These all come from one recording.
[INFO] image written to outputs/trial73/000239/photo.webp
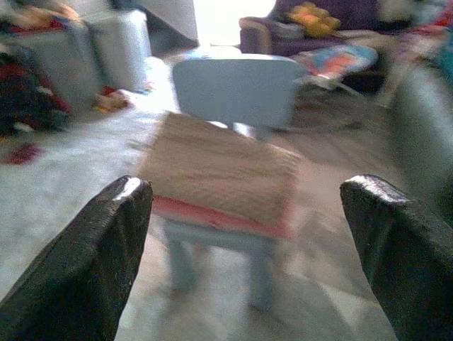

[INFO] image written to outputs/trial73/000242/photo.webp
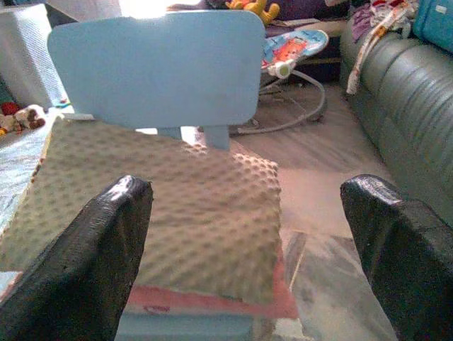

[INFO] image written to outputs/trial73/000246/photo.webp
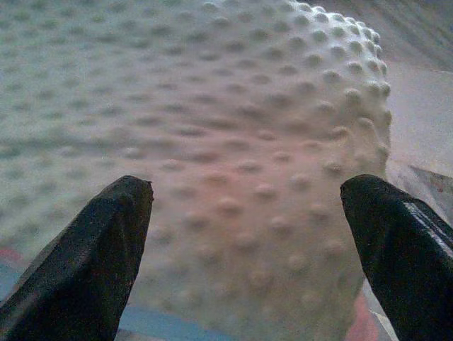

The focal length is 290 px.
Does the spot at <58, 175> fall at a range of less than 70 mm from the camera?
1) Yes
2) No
2)
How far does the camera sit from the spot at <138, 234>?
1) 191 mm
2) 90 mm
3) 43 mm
2)
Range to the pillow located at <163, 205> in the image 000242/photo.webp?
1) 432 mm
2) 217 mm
1)
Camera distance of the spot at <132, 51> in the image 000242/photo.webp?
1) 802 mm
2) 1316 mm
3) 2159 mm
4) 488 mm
4)
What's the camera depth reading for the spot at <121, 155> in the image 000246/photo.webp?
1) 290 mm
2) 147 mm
2)
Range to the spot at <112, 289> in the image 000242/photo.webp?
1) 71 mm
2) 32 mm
1)
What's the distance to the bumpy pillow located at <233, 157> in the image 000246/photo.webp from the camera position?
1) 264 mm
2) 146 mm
2)
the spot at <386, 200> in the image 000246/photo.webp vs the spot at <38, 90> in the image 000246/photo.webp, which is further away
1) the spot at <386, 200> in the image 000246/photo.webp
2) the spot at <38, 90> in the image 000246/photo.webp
2)
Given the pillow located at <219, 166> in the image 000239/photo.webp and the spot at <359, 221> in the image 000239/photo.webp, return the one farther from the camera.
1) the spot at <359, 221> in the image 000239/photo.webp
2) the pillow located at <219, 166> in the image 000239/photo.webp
2)
